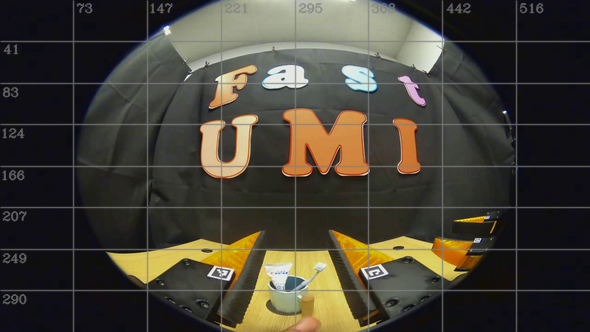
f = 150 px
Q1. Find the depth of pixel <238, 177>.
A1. Approx. 591 mm

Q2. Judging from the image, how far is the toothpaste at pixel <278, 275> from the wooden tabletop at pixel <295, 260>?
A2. Approx. 411 mm

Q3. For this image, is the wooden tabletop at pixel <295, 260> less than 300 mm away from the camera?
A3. No

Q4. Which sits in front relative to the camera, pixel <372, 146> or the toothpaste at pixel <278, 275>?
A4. The toothpaste at pixel <278, 275>

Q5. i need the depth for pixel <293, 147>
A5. Approx. 593 mm

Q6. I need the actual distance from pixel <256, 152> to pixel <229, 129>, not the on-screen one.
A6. Approx. 192 mm

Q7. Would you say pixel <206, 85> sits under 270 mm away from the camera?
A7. No

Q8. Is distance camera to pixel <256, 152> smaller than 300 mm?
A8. No

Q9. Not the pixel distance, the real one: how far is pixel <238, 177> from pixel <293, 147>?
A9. Approx. 269 mm

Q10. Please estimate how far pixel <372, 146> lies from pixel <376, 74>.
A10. Approx. 557 mm

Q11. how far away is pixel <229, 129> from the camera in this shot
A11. Approx. 606 mm

